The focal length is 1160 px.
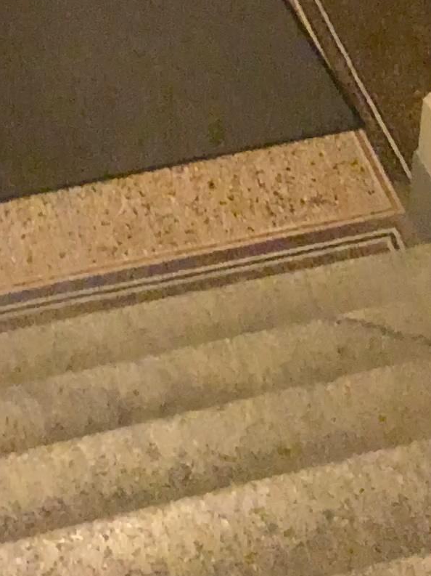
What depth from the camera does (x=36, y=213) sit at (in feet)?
12.8

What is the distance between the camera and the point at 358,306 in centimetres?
323

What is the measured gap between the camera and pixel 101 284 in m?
3.63

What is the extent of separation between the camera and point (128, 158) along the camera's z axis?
4.08 m

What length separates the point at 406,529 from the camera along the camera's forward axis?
7.65 feet

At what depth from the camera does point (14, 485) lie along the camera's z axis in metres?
2.66

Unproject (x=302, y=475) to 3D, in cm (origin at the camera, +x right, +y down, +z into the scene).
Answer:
(19, 39, 251)

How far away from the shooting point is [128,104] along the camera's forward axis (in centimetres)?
428

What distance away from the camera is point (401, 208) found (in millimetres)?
3798

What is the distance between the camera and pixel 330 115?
4196mm

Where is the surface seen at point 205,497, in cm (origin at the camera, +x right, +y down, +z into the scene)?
(-2, 44, 249)

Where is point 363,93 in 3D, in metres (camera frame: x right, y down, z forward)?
(0.55, -0.73, 4.27)
